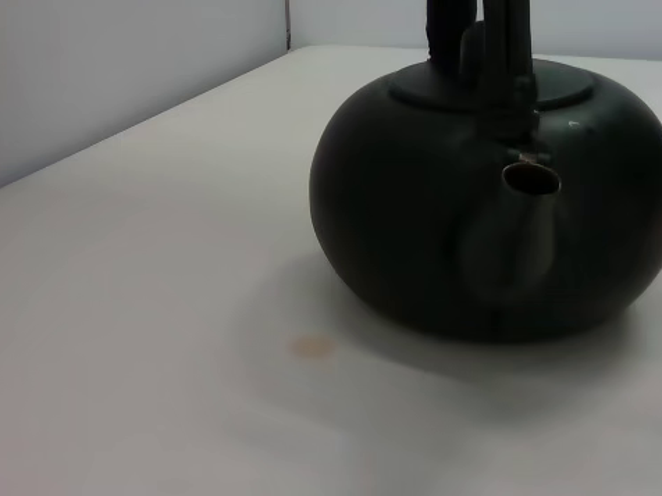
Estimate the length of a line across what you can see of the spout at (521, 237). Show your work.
Real span: about 2.7 cm
Edges: (471, 215), (554, 252)
Span in the image = sqrt((554 - 471)^2 + (252 - 215)^2) = 91 px
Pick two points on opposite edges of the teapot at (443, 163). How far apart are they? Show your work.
Real span: about 11.4 cm
Edges: (321, 246), (583, 71)
Span in the image = sqrt((583 - 321)^2 + (246 - 71)^2) = 315 px
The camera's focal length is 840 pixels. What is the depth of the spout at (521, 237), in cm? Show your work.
Depth = focal length * real span / span in the image = 840 * 2.7 / 91 = 24.9 cm
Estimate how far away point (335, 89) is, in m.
0.663
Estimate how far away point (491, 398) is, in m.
0.280
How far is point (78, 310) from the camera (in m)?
0.357
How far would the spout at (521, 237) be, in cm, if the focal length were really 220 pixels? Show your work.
Depth = focal length * real span / span in the image = 220 * 2.7 / 91 = 6.5 cm
